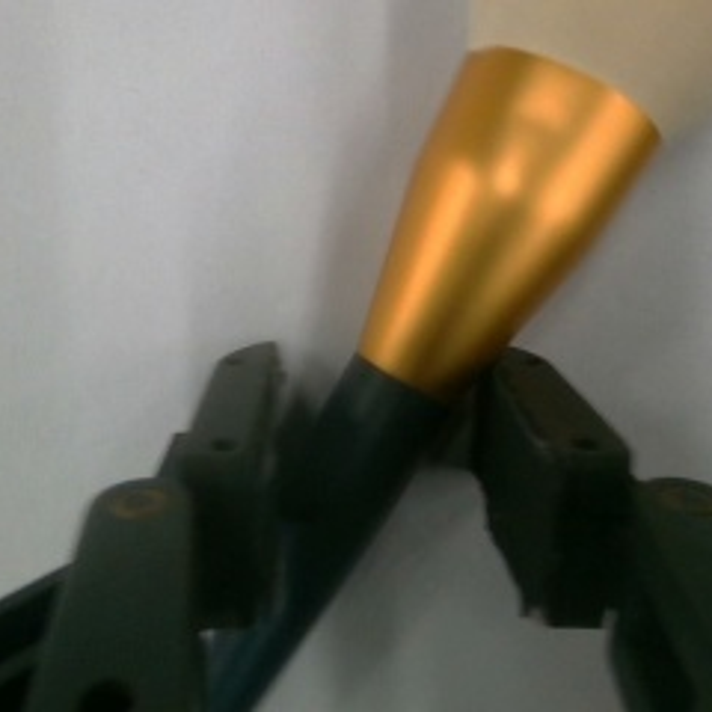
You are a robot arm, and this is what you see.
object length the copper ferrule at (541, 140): 5 centimeters
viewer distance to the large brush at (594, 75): 9 centimeters
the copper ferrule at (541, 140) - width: 2 centimeters
